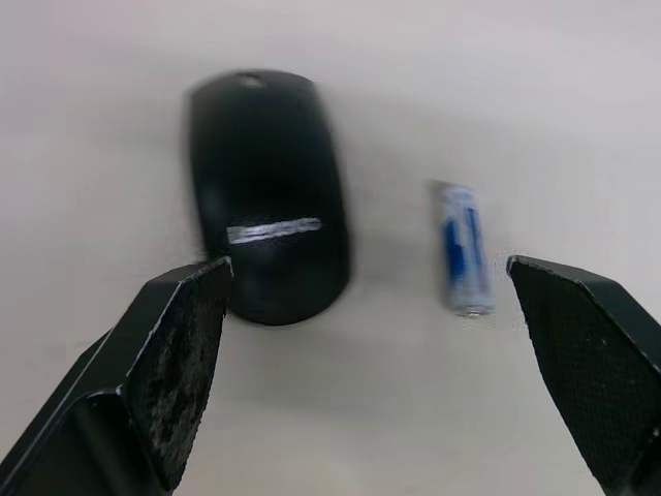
### Give me the range from the camera to the battery.
approximately 15.6 cm

### Give me the range from the camera to the mouse cover.
approximately 13.5 cm

### I need the width of the battery.
approximately 1.6 cm

